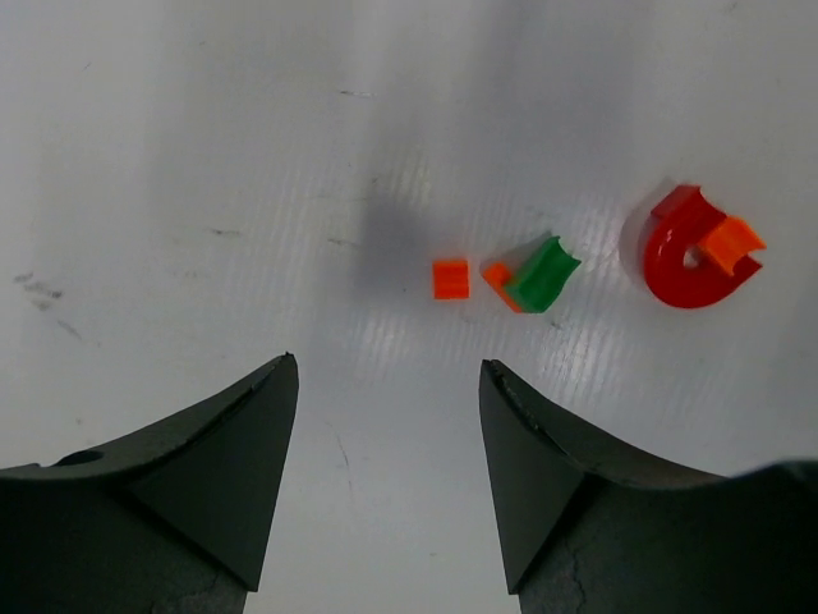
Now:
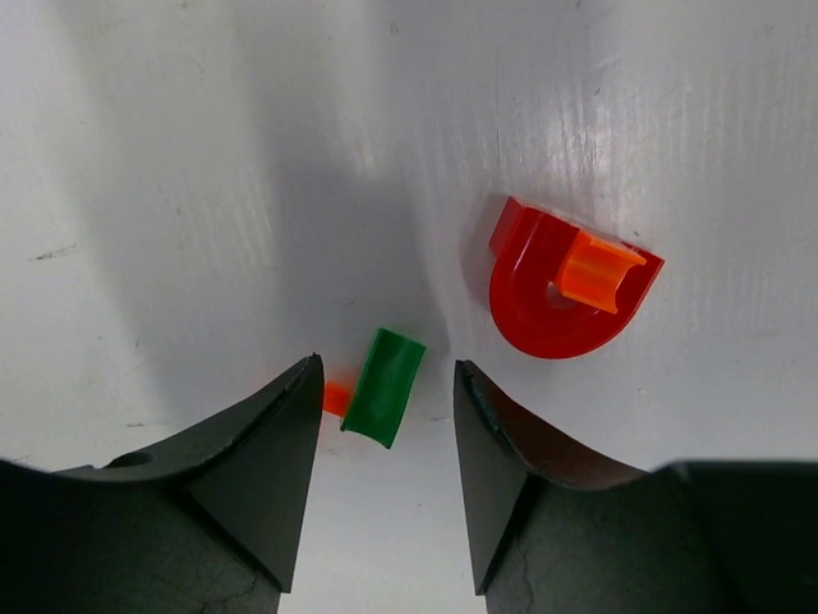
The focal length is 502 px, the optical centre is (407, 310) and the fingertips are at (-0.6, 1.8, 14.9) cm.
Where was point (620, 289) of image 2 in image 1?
[739, 261]
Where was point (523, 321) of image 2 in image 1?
[664, 277]
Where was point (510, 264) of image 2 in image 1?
[667, 230]
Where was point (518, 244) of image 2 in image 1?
[681, 214]
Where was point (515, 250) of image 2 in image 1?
[678, 217]
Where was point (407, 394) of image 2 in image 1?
[560, 285]
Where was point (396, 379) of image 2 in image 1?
[556, 274]
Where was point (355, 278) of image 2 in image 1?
[554, 194]
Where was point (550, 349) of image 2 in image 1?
[680, 301]
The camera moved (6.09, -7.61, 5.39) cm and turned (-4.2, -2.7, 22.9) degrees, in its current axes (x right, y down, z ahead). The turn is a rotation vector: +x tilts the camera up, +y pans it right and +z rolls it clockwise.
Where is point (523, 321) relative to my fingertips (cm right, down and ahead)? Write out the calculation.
Match in image 1: (664, 277)
Lens distortion: small
Corrected for the turn = (664, 277) rotated by (4.2, 2.7, -22.9) degrees = (656, 133)
Shift in y = 133 - 321 = -188 px
Pixels from centre = 133 - 310 = -177 px
Depth = (focal length * move down - pixels from centre * move ahead) / shift = (502 * (-7.61) - (-177) * 5.39) / (-188) = (-3820.22 - (-954.03)) / (-188) = -2866.19 / (-188) = 15.2 cm
Right of the camera = (x - centre x) * depth / focal length = (523 - 407) * 15.2 / 502 = 3.5 cm
Down from the camera = (y - centre y) * depth / focal length = (321 - 310) * 15.2 / 502 = 0.3 cm
From the fingertips = (right, down, depth) - fingertips = (3.5, 0.3, 15.2) - (-0.6, 1.8, 14.9) = (4.1, -1.5, 0.3) cm
Would closing now pinch that exact spot? maybe
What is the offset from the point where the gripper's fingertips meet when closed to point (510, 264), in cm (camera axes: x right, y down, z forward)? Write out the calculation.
Match in image 1: (667, 230)
Lens distortion: small
Corrected for the turn = (667, 230) rotated by (4.2, 2.7, -22.9) degrees = (641, 85)
Shift in y = 85 - 264 = -179 px
Pixels from centre = 85 - 310 = -225 px
Depth = (focal length * move down - pixels from centre * move ahead) / shift = (502 * (-7.61) - (-225) * 5.39) / (-179) = (-3820.22 - (-1212.75)) / (-179) = -2607.47 / (-179) = 14.6 cm
Right of the camera = (x - centre x) * depth / focal length = (510 - 407) * 14.6 / 502 = 3.0 cm
Down from the camera = (y - centre y) * depth / focal length = (264 - 310) * 14.6 / 502 = -1.3 cm
From the fingertips = (right, down, depth) - fingertips = (3.0, -1.3, 14.6) - (-0.6, 1.8, 14.9) = (3.6, -3.1, -0.3) cm
Would closing now pinch that exact spot? no
